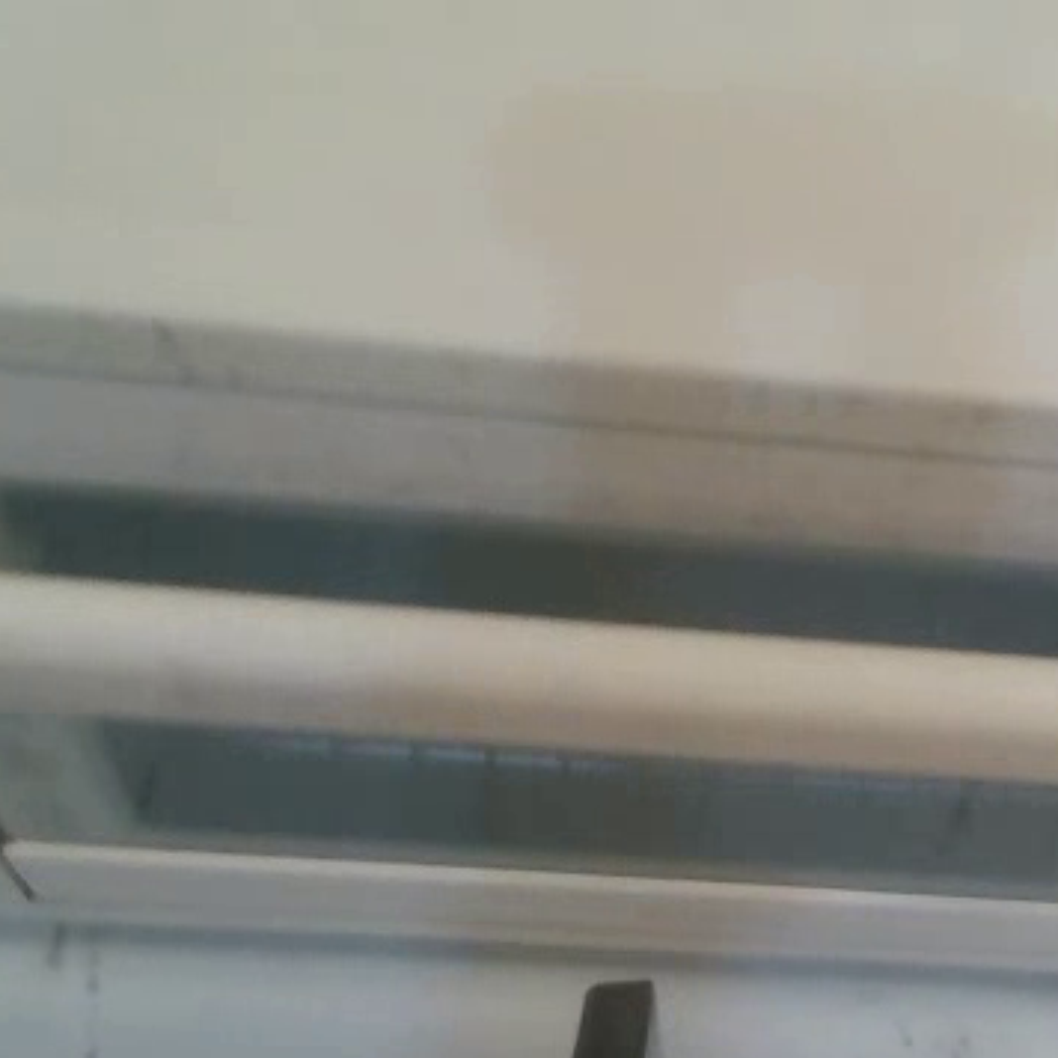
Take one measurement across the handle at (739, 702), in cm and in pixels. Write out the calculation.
Real size ≈ 2.1 cm
Edges: (735, 761), (744, 637)
Apparent size = √((744 − 735)² + (761 − 637)²) = 124 px
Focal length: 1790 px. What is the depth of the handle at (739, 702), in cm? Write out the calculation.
Distance = focal length × real size / apparent size = 1790 × 2.1 / 124 = 30.3 cm
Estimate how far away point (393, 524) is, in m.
0.336
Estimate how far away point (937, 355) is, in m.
0.312
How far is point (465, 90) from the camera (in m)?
0.323
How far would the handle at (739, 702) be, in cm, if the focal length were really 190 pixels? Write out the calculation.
Distance = focal length × real size / apparent size = 190 × 2.1 / 124 = 3.2 cm
